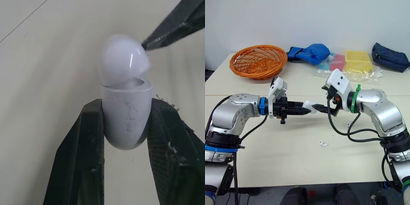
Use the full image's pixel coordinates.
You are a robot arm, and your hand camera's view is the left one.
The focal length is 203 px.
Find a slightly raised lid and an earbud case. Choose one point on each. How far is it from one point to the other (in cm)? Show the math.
Slightly raised lid: pixel (121, 59), depth ≈ 7.3 cm
Earbud case: pixel (124, 119), depth ≈ 7.4 cm
Difference across the image ≈ 2.2 cm
Depth difference = 7.4 - 7.3 = 0.1 cm
Total distance = √(difference across the image² + depth difference²) = √(2.2² + 0.1²) = 2.2 cm
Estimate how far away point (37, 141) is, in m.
0.21
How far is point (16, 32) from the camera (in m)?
0.33
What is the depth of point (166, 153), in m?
0.06
